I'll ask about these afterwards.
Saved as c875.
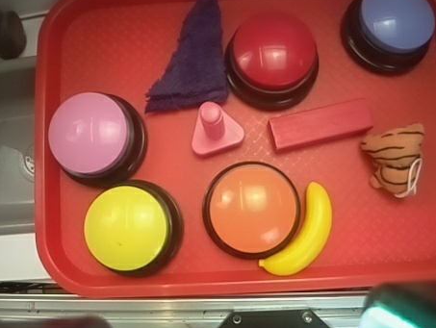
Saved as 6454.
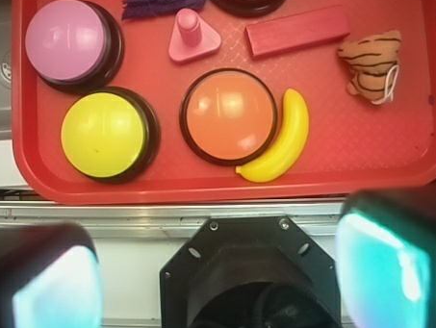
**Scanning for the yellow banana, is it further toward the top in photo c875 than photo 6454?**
No

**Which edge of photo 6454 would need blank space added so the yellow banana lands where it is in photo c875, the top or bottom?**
Top

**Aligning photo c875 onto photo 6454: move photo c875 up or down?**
Up

